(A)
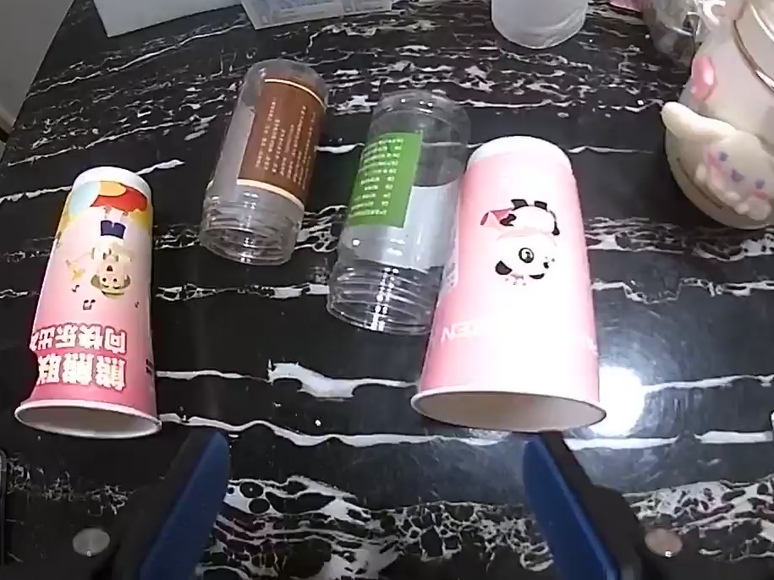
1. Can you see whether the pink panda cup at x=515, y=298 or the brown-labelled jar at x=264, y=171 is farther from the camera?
brown-labelled jar
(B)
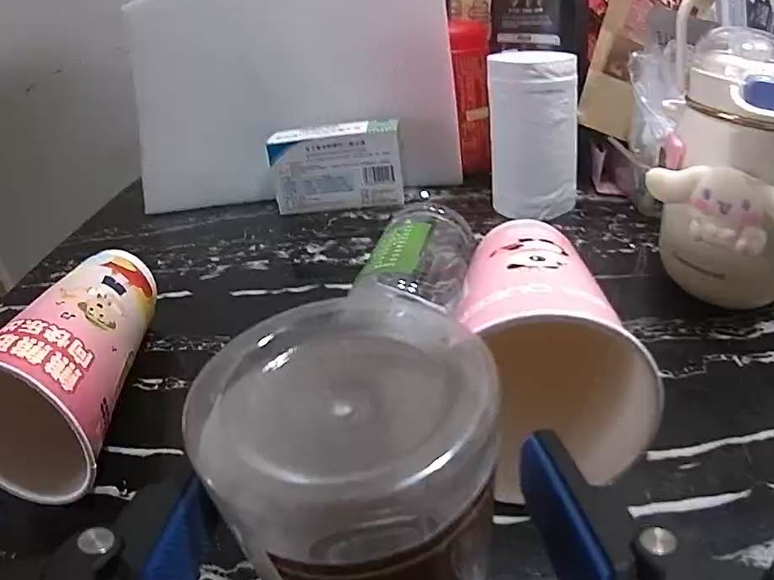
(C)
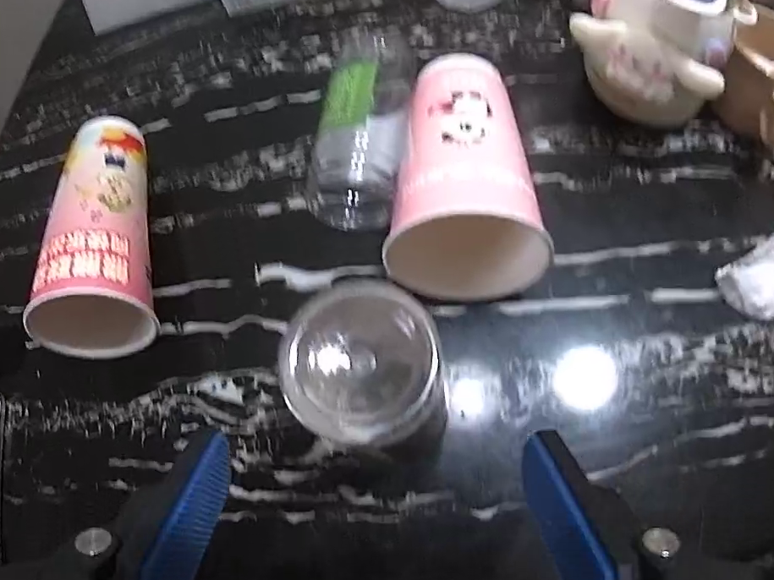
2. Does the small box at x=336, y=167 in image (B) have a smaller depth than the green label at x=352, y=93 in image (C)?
no
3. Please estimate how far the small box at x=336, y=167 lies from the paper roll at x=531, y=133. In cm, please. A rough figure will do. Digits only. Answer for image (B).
18
